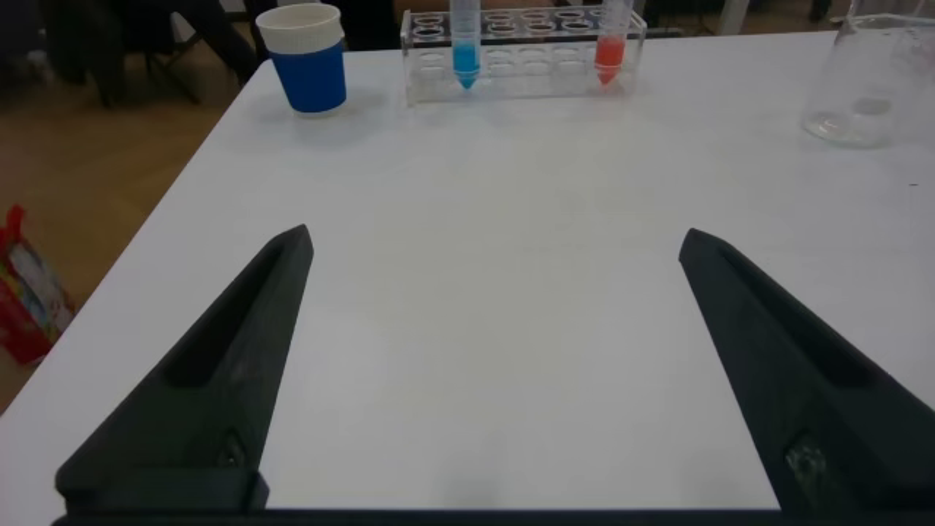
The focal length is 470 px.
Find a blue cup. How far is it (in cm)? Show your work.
Position in the image: (300, 28)
Edges: (274, 64), (342, 54)
Size in the image = sqrt((342 - 274)^2 + (64 - 54)^2) = 69 px
Actual size ≈ 6.3 cm
Distance from the camera = focal length * actual size / size in the image = 470 * 6.3 / 69 = 42.9 cm
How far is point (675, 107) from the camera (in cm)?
47.7
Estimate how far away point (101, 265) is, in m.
1.355
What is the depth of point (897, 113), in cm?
37.9
